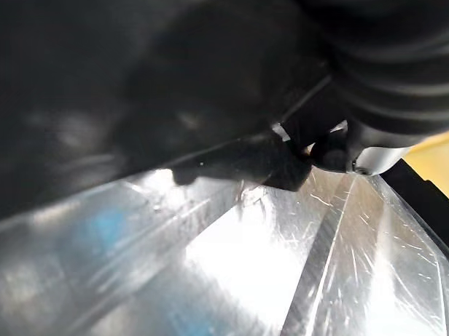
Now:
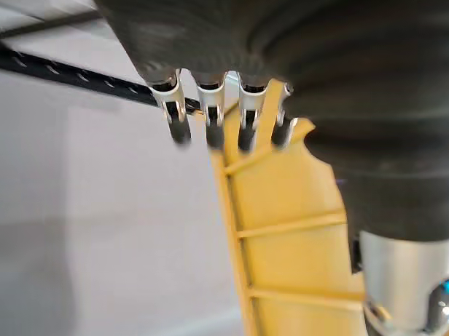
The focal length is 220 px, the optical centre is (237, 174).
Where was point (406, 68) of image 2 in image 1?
on the gripper
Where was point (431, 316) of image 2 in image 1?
moved
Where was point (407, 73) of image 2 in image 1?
on the gripper
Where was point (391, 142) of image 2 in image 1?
on the gripper
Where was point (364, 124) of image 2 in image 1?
on the gripper
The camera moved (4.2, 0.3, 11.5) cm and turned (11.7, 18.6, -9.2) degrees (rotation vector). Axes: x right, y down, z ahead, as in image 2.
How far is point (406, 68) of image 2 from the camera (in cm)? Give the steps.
In image 1: it moves with the camera, so can't triangulate
Depth ~ 4.7 cm
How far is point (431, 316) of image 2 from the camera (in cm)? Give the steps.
In image 1: it moved, so can't triangulate
Depth ~ 7.1 cm
